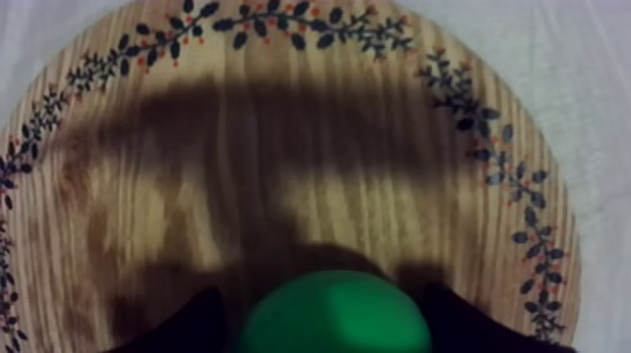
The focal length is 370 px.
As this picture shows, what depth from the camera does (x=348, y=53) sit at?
0.141 meters

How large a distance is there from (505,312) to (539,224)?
41 millimetres

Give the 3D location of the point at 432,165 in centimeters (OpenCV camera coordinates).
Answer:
(4.7, -0.6, 14.1)

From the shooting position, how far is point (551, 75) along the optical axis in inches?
5.77

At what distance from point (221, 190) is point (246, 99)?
39 mm

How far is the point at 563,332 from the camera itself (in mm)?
133

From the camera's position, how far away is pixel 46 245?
147 mm

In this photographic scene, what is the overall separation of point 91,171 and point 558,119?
0.739ft

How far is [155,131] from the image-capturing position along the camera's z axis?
147mm

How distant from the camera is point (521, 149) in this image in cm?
13.6

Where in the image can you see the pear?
(333, 314)

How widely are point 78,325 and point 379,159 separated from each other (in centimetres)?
17.2

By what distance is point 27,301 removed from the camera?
14.5 centimetres

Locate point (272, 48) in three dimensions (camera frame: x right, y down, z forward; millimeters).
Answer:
(-17, -54, 142)

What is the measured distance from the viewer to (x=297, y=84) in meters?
0.143
